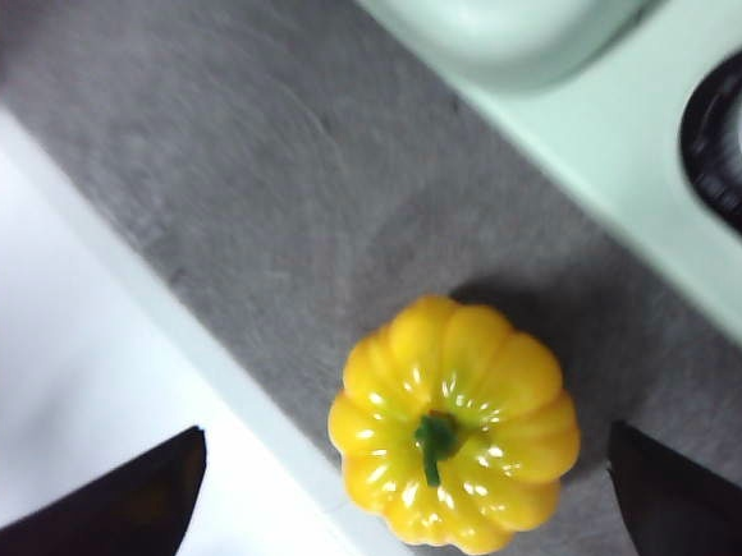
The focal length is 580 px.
**Question:** will need to grip the pumpkin, how wide is it
(in inches) Digits only.
**Answer:** 3.0

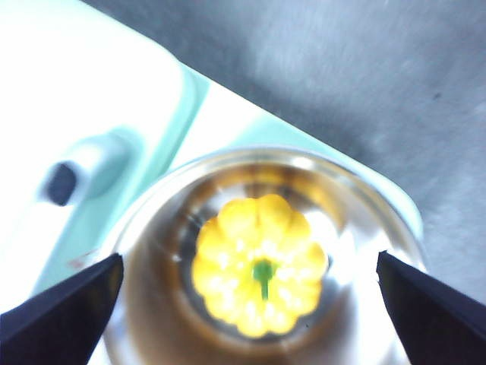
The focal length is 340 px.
**Question:** will need to grip the yellow pumpkin, how wide is it
(in inches) Digits only.
**Answer:** 3.0

